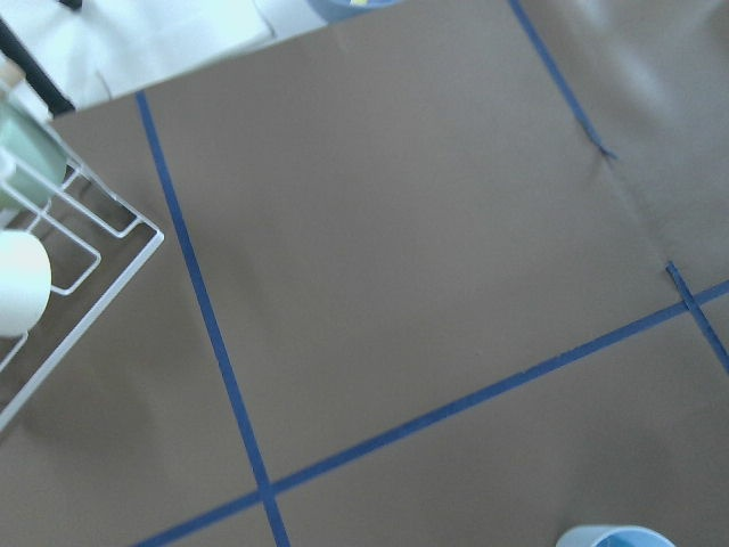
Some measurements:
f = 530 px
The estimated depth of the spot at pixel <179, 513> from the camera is 422 millimeters.
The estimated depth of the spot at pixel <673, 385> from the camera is 453 millimeters.
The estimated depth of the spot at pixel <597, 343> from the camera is 465 millimeters.
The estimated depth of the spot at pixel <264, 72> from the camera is 556 millimeters.
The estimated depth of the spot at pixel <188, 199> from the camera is 510 millimeters.
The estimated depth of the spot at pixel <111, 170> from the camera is 519 millimeters.
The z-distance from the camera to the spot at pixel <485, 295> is 479 millimeters.
